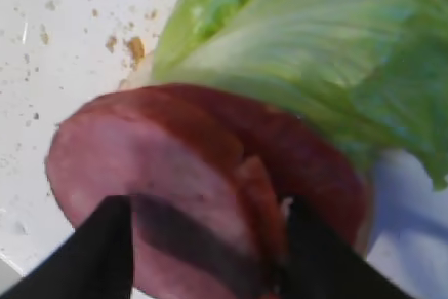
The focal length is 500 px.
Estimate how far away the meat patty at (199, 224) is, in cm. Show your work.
True size ~ 5.7 cm
Endpoints: (81, 107), (266, 290)
Size in pixels = sqrt((266 - 81)**2 + (290 - 107)**2) = 260 px
Depth = focal length * true size / size in pixels = 500 * 5.7 / 260 = 11.0 cm
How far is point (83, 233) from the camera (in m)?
0.098
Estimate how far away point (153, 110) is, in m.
0.106
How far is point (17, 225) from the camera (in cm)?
22.7
